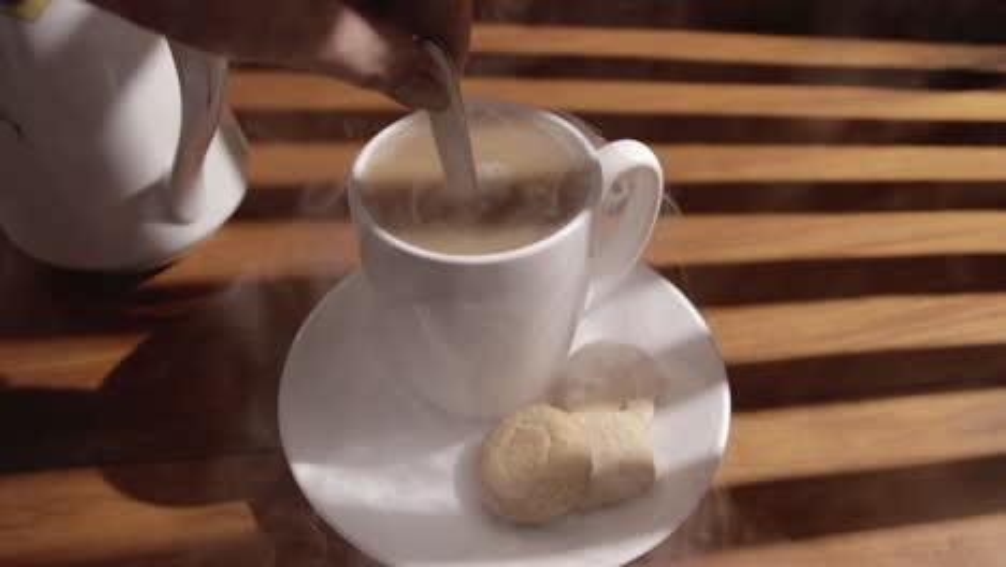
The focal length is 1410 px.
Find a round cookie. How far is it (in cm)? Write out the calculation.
Pixel: (534, 464)
Edge pixels: (499, 516), (568, 415)
Span in pixels = sqrt((568 - 499)^2 + (516 - 415)^2) = 122 px
Real span: about 3.8 cm
Depth = focal length * real span / span in pixels = 1410 * 3.8 / 122 = 43.9 cm
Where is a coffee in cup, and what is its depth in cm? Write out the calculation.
Pixel: (501, 196)
Edge pixels: (362, 196), (594, 172)
Span in pixels = sqrt((594 - 362)^2 + (196 - 172)^2) = 233 px
Real span: about 7.6 cm
Depth = focal length * real span / span in pixels = 1410 * 7.6 / 233 = 46.0 cm
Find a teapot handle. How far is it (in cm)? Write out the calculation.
Pixel: (194, 125)
Edge pixels: (183, 222), (203, 52)
Span in pixels = sqrt((203 - 183)^2 + (222 - 52)^2) = 171 px
Real span: about 5.8 cm
Depth = focal length * real span / span in pixels = 1410 * 5.8 / 171 = 47.8 cm
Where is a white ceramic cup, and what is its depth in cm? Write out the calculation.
Pixel: (504, 293)
Edge pixels: (392, 359), (660, 177)
Span in pixels = sqrt((660 - 392)^2 + (359 - 177)^2) = 324 px
Real span: about 10.4 cm
Depth = focal length * real span / span in pixels = 1410 * 10.4 / 324 = 45.3 cm
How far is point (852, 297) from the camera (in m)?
0.548
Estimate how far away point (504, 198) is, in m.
0.458
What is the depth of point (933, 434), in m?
0.505
